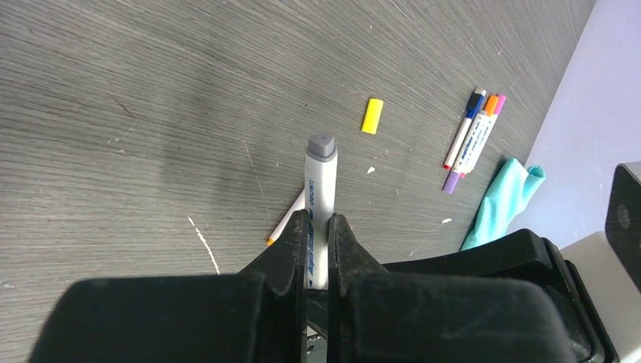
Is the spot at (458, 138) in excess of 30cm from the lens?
yes
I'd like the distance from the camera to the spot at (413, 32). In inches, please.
roughly 11.9in
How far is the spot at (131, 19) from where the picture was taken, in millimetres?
roughly 158mm
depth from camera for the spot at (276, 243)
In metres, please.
roughly 0.104m
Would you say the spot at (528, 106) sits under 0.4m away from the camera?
no
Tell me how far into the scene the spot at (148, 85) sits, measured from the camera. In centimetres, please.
roughly 17.3cm
